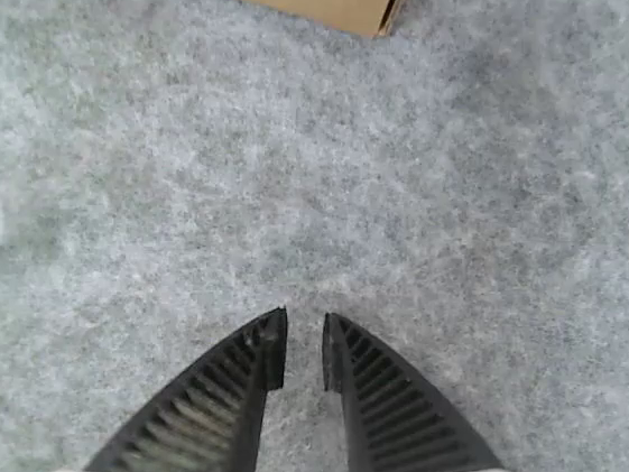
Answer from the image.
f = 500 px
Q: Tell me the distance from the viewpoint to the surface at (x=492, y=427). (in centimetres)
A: About 13.7 centimetres.
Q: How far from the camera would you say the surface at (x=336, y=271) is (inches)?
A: About 5.5 inches.
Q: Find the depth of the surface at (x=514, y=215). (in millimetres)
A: About 143 millimetres.
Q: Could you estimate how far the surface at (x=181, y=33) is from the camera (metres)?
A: About 0.146 metres.
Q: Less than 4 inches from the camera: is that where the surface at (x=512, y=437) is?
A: No.
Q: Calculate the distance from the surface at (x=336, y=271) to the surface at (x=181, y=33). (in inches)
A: About 3.1 inches.
